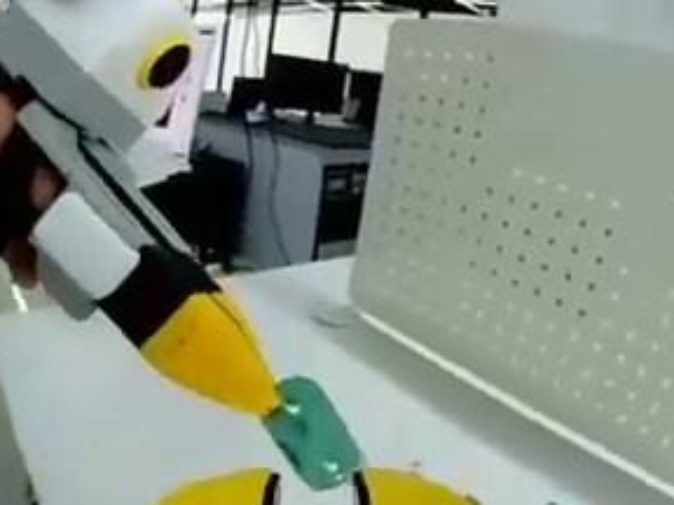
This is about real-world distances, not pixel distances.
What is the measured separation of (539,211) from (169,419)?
0.380m

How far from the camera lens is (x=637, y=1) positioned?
211.4 centimetres

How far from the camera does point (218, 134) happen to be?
2753 millimetres

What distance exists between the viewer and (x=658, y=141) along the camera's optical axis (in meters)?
0.340

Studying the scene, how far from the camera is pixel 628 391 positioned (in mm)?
383

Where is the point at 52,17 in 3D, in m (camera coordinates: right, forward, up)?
(-0.100, 0.140, 0.083)

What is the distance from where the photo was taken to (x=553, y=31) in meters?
0.391

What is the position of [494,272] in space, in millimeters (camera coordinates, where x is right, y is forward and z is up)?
(159, 482, -20)

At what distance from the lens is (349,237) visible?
2692 mm

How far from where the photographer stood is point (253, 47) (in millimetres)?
5236

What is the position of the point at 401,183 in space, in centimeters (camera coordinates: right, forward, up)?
(7.3, 55.5, 7.8)

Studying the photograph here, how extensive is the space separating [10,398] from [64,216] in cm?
34.1

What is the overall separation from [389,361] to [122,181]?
0.412 meters

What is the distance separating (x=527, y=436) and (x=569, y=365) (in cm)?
7.9

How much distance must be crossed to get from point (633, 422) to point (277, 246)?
226.7cm

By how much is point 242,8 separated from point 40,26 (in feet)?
19.582

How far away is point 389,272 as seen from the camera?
58.7cm

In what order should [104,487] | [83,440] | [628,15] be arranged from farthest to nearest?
[628,15], [83,440], [104,487]

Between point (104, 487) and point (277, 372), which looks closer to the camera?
point (104, 487)

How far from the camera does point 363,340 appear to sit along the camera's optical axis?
57.8 centimetres

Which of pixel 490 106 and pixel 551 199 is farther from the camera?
pixel 490 106

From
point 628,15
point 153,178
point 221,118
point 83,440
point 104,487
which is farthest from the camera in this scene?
point 221,118

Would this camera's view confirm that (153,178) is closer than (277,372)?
No
